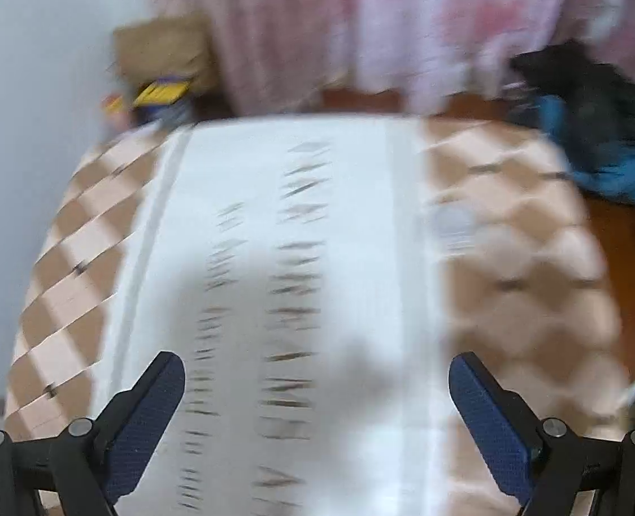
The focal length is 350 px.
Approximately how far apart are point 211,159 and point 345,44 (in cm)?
76.6

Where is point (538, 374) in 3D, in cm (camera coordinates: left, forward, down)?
(-16.1, 20.5, 8.5)

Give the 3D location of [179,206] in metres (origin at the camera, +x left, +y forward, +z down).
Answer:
(0.124, 0.293, -0.046)

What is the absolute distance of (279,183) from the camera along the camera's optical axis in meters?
0.297

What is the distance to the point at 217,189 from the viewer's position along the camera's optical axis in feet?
0.980

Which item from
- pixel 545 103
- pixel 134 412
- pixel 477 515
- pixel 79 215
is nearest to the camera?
pixel 134 412

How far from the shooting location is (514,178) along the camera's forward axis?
11.27 inches

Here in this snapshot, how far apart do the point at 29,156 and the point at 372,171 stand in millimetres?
729

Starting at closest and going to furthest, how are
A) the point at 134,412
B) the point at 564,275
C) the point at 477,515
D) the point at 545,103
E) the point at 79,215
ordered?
the point at 134,412 → the point at 477,515 → the point at 564,275 → the point at 79,215 → the point at 545,103

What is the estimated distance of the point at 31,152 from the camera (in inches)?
21.30

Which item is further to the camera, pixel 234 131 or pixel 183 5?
pixel 183 5

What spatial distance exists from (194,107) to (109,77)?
0.947 feet

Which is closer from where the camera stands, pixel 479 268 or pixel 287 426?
pixel 287 426

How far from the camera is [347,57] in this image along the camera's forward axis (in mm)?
894

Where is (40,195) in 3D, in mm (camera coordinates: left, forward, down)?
(625, 587, -141)

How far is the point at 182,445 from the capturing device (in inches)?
7.90

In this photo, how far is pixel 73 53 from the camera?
23.48 inches

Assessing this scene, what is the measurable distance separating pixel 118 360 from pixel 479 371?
9.81 inches

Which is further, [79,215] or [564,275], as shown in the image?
[79,215]

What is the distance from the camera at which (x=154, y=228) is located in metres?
0.284

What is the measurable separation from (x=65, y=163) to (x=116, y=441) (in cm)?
86.8

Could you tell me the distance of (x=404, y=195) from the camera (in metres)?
0.283

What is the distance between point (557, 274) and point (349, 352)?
0.186 metres
